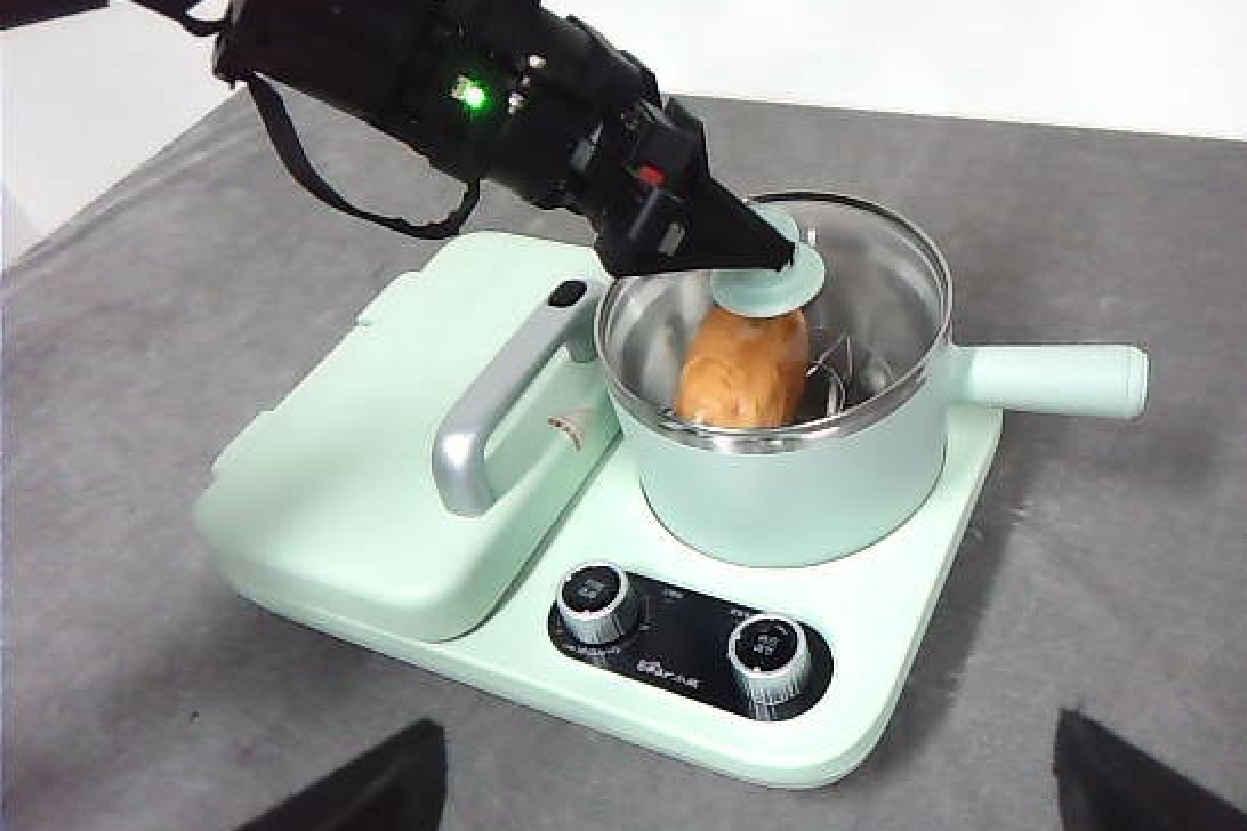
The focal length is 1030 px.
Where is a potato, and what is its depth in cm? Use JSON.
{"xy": [745, 364], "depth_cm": 44.1}
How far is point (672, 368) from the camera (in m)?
0.48
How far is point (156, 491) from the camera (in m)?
0.65
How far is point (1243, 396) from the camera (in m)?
0.58
